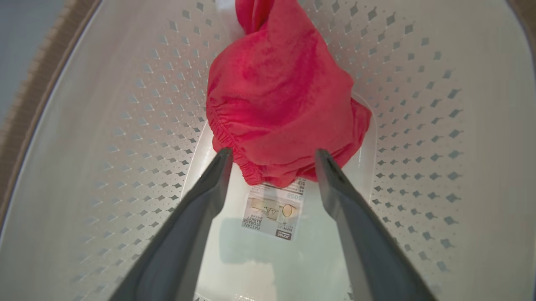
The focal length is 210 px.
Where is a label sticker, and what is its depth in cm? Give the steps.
Pixel: (272, 207)
Edges: (247, 196), (300, 211)
Apparent size = sqrt((300 - 247)^2 + (211 - 196)^2) = 55 px
Physical size: about 5.9 cm
Distance from the camera = focal length * physical size / apparent size = 210 * 5.9 / 55 = 22.5 cm
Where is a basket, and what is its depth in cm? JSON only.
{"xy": [447, 223], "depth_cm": 13.3}
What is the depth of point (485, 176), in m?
0.113
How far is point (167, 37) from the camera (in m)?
0.136
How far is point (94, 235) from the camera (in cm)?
12.1
